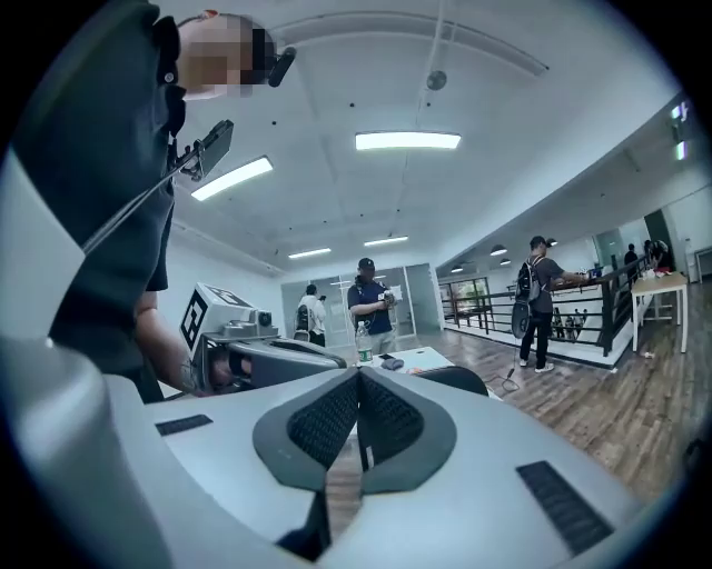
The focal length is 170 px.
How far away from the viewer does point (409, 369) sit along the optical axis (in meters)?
0.90

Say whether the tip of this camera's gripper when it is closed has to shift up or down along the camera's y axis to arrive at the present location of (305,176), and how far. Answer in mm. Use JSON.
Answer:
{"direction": "up", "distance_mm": 2025}

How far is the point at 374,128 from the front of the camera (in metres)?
1.91

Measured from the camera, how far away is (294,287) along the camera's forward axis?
17.634ft

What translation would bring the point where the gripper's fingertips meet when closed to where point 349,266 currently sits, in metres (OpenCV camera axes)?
(-0.291, -0.607, 5.133)

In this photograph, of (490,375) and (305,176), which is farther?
(305,176)

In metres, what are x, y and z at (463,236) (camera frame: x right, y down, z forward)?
(2.436, -1.118, 3.496)

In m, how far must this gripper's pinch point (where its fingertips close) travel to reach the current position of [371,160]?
3.30

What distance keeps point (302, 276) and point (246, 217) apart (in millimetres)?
2521

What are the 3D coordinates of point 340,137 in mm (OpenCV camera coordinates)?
(-273, -2178, 2018)

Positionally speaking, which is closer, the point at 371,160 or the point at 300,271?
the point at 371,160

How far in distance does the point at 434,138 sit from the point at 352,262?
161.38 inches

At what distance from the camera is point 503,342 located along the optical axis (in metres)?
2.56

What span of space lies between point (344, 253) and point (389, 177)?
279.1cm

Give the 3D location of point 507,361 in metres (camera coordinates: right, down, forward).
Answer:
(2.216, 1.167, 1.885)

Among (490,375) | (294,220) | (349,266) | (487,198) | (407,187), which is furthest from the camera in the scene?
(349,266)

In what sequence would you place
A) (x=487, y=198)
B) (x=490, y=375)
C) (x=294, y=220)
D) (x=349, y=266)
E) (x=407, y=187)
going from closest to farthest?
1. (x=490, y=375)
2. (x=487, y=198)
3. (x=407, y=187)
4. (x=294, y=220)
5. (x=349, y=266)

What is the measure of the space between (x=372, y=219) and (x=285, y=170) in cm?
267.1

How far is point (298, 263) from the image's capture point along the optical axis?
5.45 metres

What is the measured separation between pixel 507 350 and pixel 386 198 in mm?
3980

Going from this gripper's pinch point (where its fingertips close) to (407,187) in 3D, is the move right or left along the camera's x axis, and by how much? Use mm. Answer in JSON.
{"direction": "right", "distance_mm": 1064}

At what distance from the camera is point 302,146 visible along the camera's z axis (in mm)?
2051

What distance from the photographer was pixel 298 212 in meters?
3.77

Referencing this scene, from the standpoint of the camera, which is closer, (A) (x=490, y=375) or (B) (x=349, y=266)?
(A) (x=490, y=375)

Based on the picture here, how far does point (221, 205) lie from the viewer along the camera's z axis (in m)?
2.79

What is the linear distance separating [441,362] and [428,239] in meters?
4.76

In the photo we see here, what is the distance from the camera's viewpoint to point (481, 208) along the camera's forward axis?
8.870 ft
